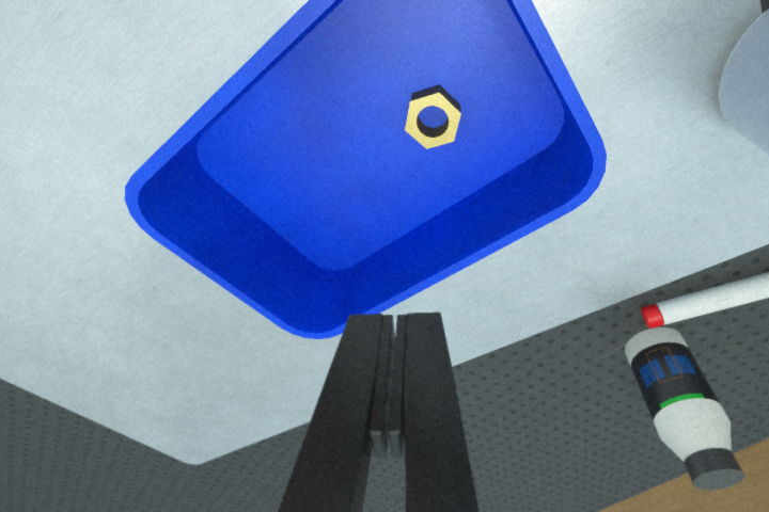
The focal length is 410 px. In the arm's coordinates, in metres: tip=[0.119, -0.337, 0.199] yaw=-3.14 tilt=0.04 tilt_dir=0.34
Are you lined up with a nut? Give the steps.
Nut: at (430, 132)
Spot straight below the gripper: (424, 111)
Error right in the image ≈ 0.004 m
Error up in the image ≈ -0.009 m
Image right, in the arm's axes = (cos(yaw), sin(yaw)) = (cos(-3.14), sin(-3.14)) = (-1.000, -0.002)
Image up, in the arm's axes = (-sin(yaw), cos(yaw)) = (0.002, -1.000)
Move = error right × image right + error up × image up = 0.004 × (-1.000, -0.002) + (-0.009) × (0.002, -1.000) = (-0.004, 0.009) m
Goal = tip + move = (0.119, -0.337) + (-0.004, 0.009) = (0.115, -0.328) m
Distance to move = √((-0.004)² + 0.009²) = 0.010 m
Lined up (within 0.02 m)? 0.010 < 0.02, so yes
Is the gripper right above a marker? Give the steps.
Marker: at (720, 298)
Spot straight below the gripper: (424, 111)
Error right in the image ≈ 0.204 m
Error up in the image ≈ -0.129 m
Image right, in the arm's axes = (cos(yaw), sin(yaw)) = (cos(-3.14), sin(-3.14)) = (-1.000, -0.002)
Image up, in the arm's axes = (-sin(yaw), cos(yaw)) = (0.002, -1.000)
Move = error right × image right + error up × image up = 0.204 × (-1.000, -0.002) + (-0.129) × (0.002, -1.000) = (-0.204, 0.129) m
Goal = tip + move = (0.119, -0.337) + (-0.204, 0.129) = (-0.085, -0.208) m
Distance to move = √((-0.204)² + 0.129²) = 0.241 m
Lined up (within 0.02 m)? 0.241 ≥ 0.02, so no
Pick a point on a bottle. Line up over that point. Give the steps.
Bottle: at (684, 406)
Spot straight below the gripper: (424, 111)
Error right in the image ≈ 0.172 m
Error up in the image ≈ -0.178 m
Image right, in the arm's axes = (cos(yaw), sin(yaw)) = (cos(-3.14), sin(-3.14)) = (-1.000, -0.002)
Image up, in the arm's axes = (-sin(yaw), cos(yaw)) = (0.002, -1.000)
Move = error right × image right + error up × image up = 0.172 × (-1.000, -0.002) + (-0.178) × (0.002, -1.000) = (-0.172, 0.178) m
Goal = tip + move = (0.119, -0.337) + (-0.172, 0.178) = (-0.053, -0.159) m
Distance to move = √((-0.172)² + 0.178²) = 0.248 m
Lined up before moving (within 0.02 m)? 0.248 ≥ 0.02, so no
